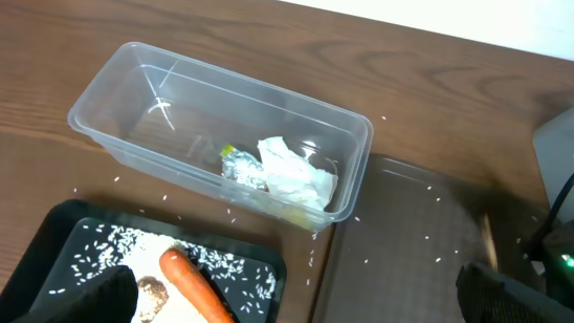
Does the camera see the small wrapper at (236, 163) at a greater distance than the spot at pixel (185, 266)?
=> yes
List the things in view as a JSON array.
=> ["clear plastic bin", "crumpled white wrapper", "crumpled silvery wrapper", "black speckled tray", "orange-red elongated object", "dark flat panel or tray", "wooden table", "black gripper tips"]
Tell me how far into the scene the black tray at (50, 238) sits, measured from the camera. Report lengths in m.
=> 0.383
Of the two, the spot at pixel (465, 4) and the spot at pixel (306, 162), which one is farther back?
=> spot at pixel (465, 4)
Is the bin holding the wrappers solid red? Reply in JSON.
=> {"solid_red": false, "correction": "The bin is clear, see-through plastic."}
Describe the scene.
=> A clear plastic bin holding crumpled white and silvery wrappers sits on a brown wooden table. In front of it is a black tray with white speckles and an orange-red elongated object on a pale area. A dark flat surface lies to the right, and black gripper tips show at the bottom edge.
